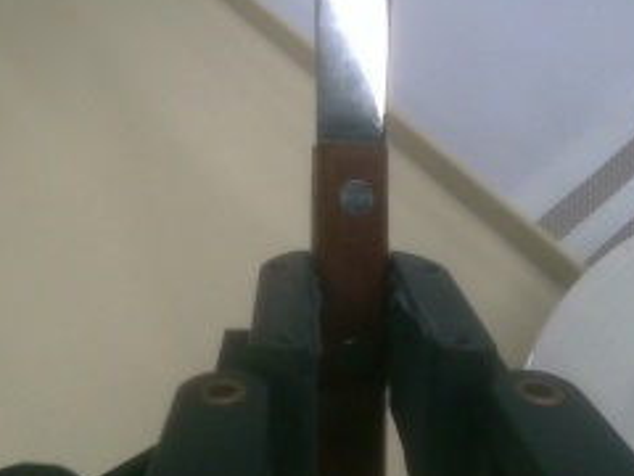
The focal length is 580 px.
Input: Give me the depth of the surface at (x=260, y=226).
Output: Roughly 21.9 centimeters from the viewpoint.
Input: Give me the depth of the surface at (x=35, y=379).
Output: Roughly 19.0 centimeters from the viewpoint.
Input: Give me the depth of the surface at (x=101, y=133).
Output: Roughly 23.9 centimeters from the viewpoint.
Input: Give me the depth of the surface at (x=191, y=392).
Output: Roughly 6.5 centimeters from the viewpoint.
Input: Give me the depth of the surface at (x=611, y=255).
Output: Roughly 17.6 centimeters from the viewpoint.
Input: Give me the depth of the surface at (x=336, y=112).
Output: Roughly 8.8 centimeters from the viewpoint.
